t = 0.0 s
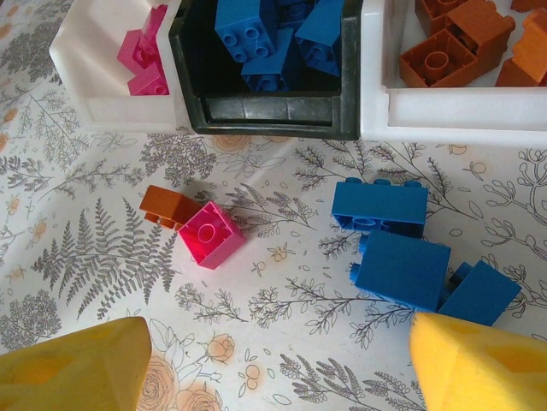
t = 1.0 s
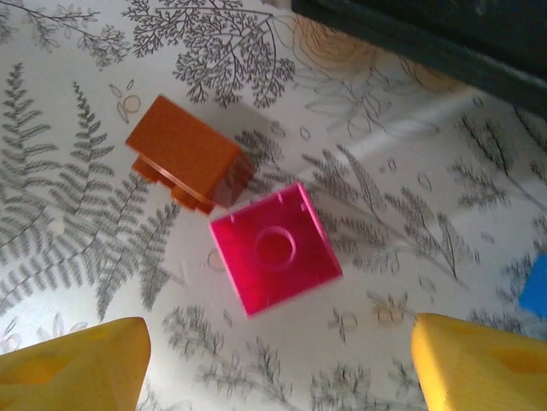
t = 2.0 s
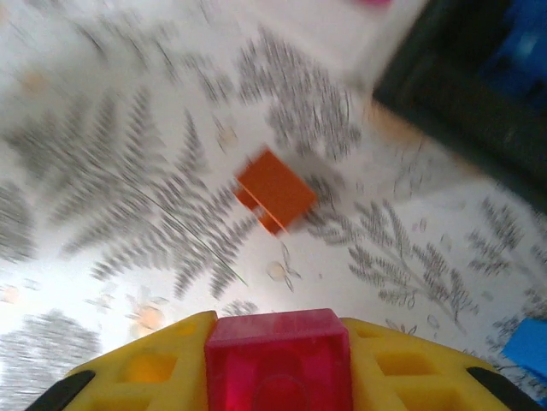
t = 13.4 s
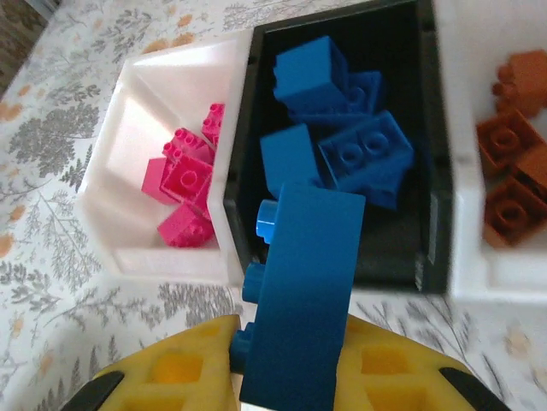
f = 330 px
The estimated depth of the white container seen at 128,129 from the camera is 28 centimeters.
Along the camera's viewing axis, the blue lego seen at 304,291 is 8 centimeters out.
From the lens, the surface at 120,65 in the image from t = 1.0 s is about 14 centimeters away.
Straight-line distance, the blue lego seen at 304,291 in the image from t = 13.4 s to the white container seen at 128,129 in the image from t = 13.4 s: 25 centimeters.
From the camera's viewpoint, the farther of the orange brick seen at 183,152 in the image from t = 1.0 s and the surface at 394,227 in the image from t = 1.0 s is the surface at 394,227 in the image from t = 1.0 s.
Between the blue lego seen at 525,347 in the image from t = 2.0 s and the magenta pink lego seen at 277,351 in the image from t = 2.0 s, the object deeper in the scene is the blue lego.
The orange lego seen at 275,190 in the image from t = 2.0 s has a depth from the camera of 14 centimeters.
